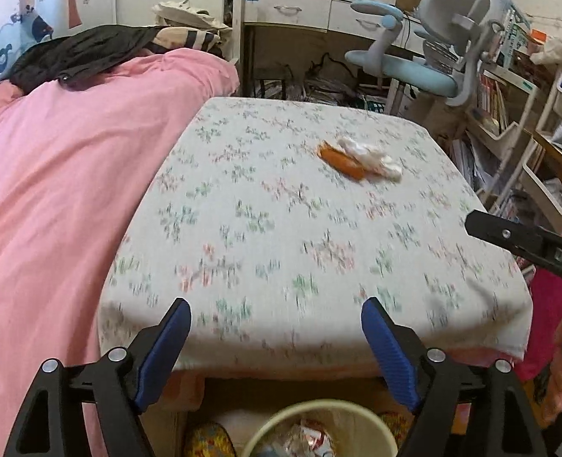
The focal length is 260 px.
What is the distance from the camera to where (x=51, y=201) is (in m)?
0.195

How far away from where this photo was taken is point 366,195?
322mm

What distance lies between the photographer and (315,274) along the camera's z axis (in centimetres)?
22.9

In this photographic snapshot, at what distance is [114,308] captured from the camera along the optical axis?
18.2 cm

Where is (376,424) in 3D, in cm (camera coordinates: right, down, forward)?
(13.4, 26.9, 26.7)

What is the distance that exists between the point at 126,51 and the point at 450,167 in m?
0.885

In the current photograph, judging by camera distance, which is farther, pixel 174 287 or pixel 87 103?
pixel 87 103

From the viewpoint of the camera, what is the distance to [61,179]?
21.4 cm

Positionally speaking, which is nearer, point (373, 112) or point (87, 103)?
point (87, 103)

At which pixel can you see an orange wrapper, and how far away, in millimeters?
(342, 161), 339 millimeters

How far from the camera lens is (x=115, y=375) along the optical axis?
0.057 metres

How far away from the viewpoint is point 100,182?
23.8 cm

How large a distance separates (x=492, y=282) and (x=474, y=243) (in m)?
0.064

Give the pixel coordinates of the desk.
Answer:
(234, 254)

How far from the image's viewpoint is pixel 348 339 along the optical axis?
0.646ft

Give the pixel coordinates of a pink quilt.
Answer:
[44,212]

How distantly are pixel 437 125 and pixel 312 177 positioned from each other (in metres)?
0.986

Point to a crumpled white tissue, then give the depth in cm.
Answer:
[370, 157], 32.5 cm

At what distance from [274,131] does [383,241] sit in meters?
0.262

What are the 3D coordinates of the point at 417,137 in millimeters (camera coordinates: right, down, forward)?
(295, -196, 486)

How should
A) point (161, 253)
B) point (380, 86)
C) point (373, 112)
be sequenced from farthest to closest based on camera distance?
point (380, 86), point (373, 112), point (161, 253)

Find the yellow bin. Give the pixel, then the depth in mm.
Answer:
(319,449), 381 mm
